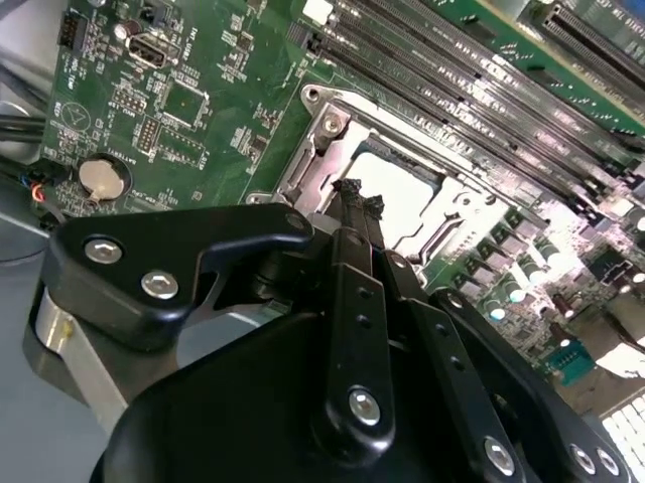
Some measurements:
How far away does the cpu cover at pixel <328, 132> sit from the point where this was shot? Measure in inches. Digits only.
6.4
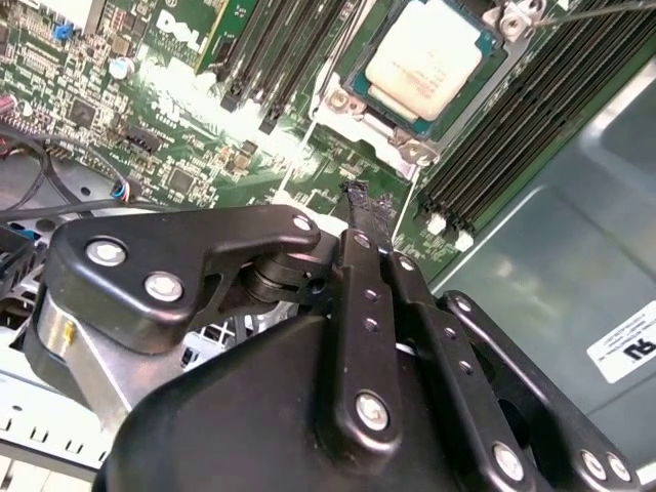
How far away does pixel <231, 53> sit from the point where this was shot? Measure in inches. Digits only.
7.3
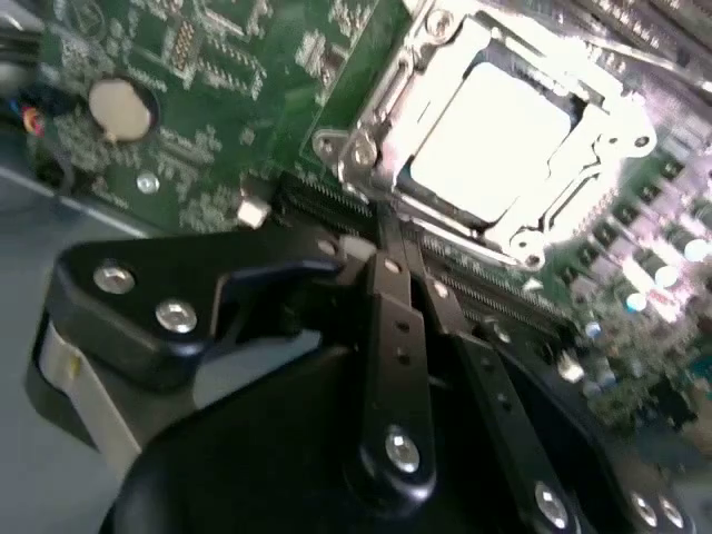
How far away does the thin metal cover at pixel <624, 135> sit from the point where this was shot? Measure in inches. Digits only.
5.8
